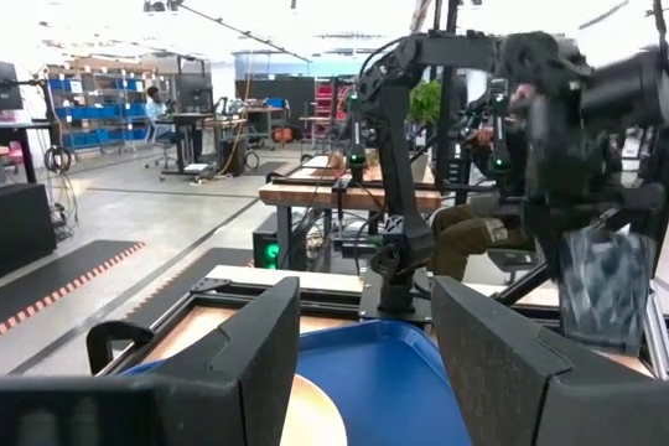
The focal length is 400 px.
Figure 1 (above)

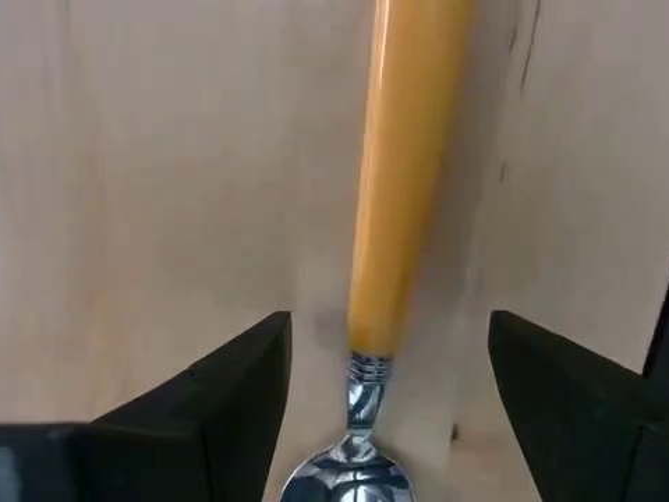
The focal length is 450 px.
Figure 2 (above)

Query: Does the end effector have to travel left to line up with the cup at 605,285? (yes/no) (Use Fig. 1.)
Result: No.
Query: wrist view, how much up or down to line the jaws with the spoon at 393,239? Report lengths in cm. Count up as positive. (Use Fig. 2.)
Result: 2
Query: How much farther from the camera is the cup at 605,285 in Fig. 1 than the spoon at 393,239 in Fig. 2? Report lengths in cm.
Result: 29
